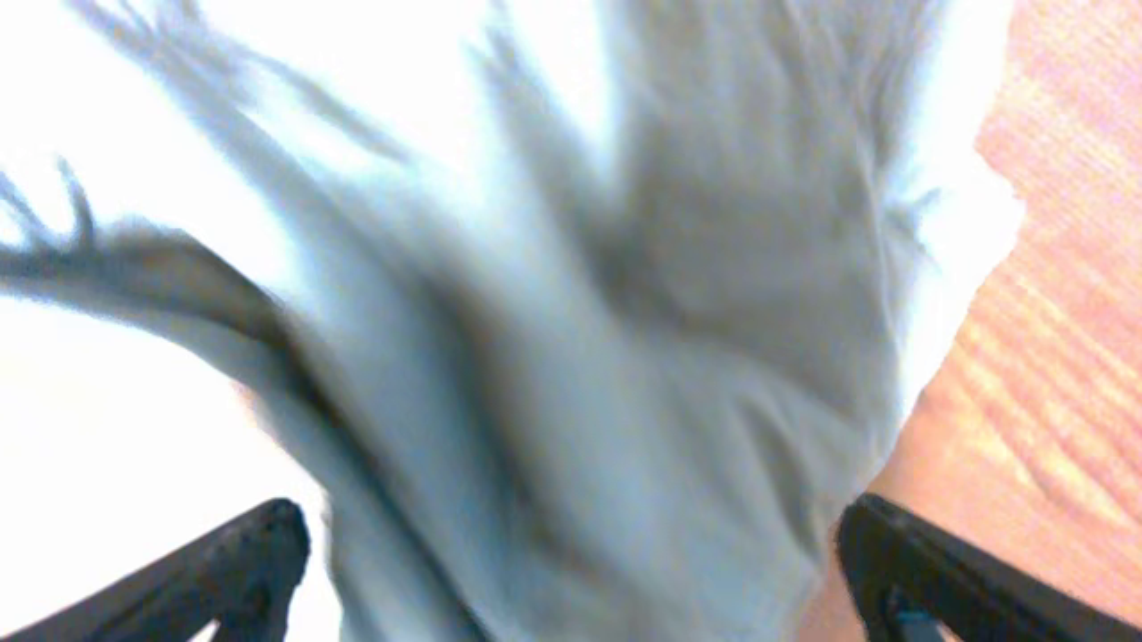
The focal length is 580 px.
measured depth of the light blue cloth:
23 cm
